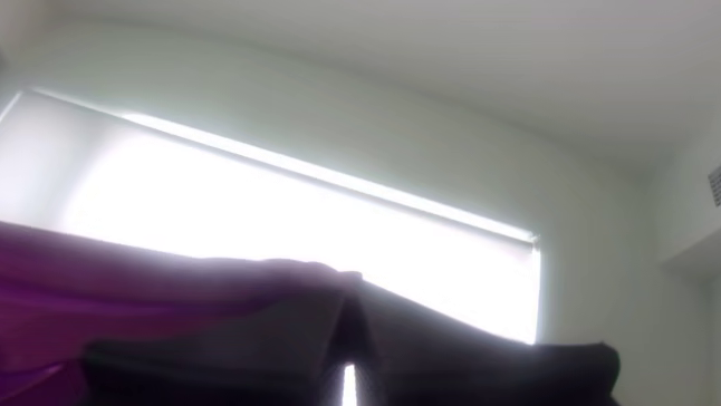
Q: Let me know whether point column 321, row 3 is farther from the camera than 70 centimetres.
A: Yes
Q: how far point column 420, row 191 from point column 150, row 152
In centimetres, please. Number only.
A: 78.4
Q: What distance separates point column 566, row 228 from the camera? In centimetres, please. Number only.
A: 105.0
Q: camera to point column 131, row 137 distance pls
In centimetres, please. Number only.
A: 99.7
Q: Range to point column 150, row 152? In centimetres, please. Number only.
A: 98.5
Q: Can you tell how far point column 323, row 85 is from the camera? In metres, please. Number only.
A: 1.165
